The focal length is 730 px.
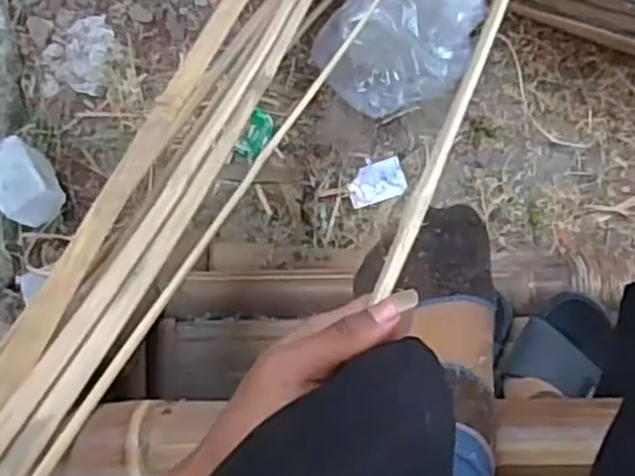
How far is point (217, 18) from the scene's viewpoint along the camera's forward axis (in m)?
0.757

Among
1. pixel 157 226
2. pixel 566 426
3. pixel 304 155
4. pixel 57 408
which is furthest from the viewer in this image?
pixel 304 155

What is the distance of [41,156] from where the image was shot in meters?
1.224

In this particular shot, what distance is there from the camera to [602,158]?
1071mm

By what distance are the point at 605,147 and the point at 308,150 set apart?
459 mm

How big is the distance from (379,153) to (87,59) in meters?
0.515

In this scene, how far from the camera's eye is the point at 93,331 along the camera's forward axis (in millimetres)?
567

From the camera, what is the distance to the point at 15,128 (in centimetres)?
124.7

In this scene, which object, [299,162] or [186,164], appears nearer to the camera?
[186,164]

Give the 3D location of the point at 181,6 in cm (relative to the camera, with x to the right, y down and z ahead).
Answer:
(-22.2, -38.1, 118.6)

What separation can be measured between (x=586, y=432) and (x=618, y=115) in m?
0.736

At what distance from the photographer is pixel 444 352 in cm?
42.6

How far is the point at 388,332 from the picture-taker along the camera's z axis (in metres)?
0.321

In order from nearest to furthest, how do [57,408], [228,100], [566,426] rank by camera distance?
[566,426] → [57,408] → [228,100]

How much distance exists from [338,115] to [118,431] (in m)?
0.710

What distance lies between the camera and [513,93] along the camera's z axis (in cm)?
106.9

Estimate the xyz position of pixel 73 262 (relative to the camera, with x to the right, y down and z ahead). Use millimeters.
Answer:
(-187, 17, 591)

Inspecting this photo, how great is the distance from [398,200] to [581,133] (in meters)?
0.296

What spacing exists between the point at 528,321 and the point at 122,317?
470mm

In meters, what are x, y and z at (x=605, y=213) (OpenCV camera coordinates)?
(0.438, -0.037, 1.079)

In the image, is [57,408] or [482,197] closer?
[57,408]

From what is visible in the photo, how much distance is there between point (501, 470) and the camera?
47.0 cm

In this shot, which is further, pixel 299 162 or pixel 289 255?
pixel 299 162
